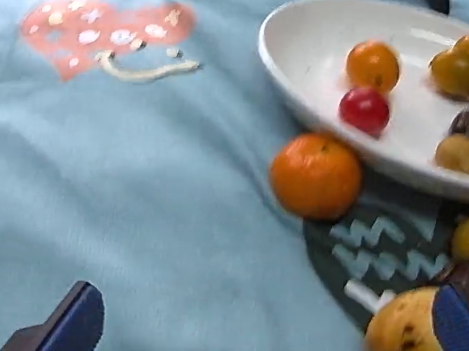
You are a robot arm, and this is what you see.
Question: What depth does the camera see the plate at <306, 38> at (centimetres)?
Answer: 33

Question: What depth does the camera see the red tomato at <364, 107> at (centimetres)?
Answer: 23

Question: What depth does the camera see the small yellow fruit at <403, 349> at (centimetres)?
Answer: 14

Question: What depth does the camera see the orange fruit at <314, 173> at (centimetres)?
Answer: 20

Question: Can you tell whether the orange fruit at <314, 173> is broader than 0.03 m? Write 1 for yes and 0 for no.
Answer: 1

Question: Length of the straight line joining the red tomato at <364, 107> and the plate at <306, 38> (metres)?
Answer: 0.12

